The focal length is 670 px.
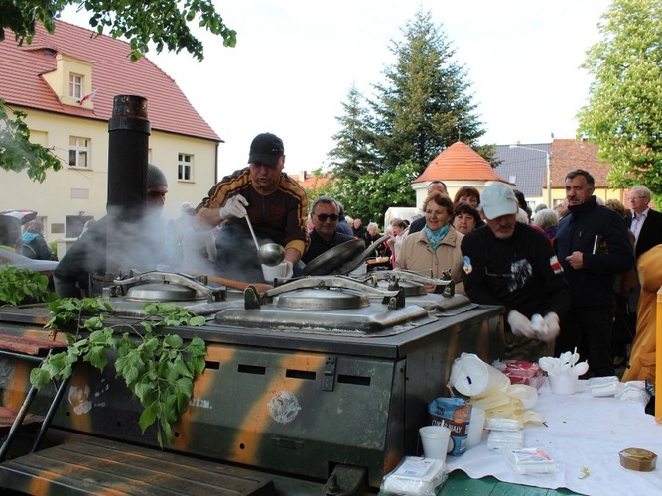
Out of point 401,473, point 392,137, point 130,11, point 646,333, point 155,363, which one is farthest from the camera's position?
point 392,137

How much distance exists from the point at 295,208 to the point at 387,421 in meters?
2.80

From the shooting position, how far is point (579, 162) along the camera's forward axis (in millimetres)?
58855

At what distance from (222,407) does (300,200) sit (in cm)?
251

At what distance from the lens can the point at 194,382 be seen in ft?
8.51

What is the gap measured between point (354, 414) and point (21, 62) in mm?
22559

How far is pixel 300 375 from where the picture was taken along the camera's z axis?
93.3 inches

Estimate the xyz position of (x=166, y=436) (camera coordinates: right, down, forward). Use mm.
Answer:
(-635, 729, 2572)

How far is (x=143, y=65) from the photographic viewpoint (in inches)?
1068

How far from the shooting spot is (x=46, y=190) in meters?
16.0

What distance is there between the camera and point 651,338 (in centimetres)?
339

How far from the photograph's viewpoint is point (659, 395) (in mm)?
2712

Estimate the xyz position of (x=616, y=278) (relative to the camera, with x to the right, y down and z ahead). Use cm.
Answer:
(271, 29, 630)

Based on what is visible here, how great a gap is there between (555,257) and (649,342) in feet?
2.80

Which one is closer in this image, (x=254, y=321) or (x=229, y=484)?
(x=229, y=484)

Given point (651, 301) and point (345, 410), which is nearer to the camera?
point (345, 410)

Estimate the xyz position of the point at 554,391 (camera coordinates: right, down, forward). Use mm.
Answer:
(1114, 715, 3316)

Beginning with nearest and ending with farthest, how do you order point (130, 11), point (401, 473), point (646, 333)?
point (401, 473) < point (646, 333) < point (130, 11)

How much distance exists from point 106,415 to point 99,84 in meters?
20.6

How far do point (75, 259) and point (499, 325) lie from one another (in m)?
2.92

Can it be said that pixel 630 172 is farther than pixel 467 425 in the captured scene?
Yes

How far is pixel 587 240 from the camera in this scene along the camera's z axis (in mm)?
5259

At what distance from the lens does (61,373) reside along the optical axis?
267 cm
